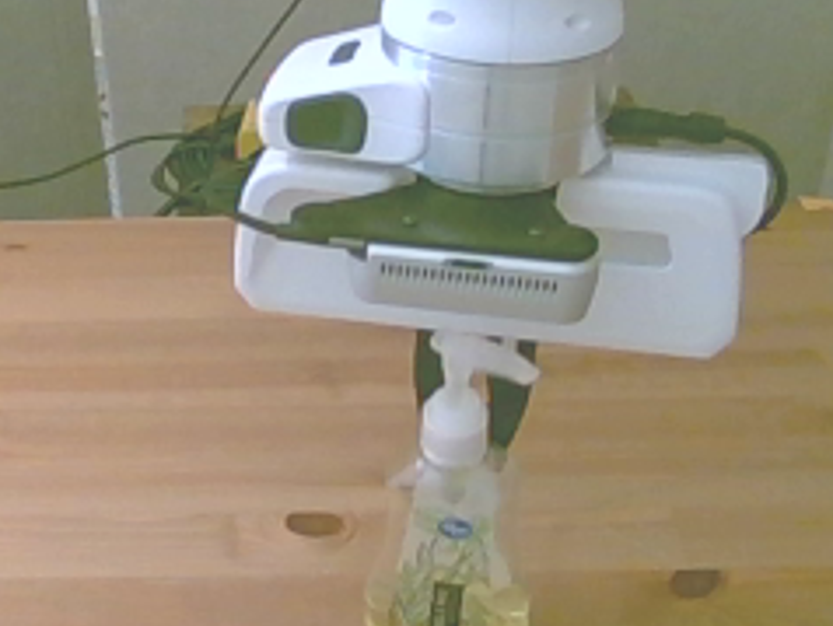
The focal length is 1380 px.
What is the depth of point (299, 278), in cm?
55.8
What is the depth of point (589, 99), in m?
0.483
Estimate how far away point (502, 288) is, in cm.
53.8
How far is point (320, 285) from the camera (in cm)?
55.7
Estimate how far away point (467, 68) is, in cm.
47.0
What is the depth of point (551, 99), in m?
0.475
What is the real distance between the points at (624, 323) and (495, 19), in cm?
13.9
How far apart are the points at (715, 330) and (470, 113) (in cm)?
13.4
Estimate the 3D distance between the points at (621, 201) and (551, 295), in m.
0.048
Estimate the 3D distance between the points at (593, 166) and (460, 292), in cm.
7.2
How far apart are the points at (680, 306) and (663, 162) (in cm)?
5.6
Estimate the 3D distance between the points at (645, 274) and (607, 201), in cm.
3.4
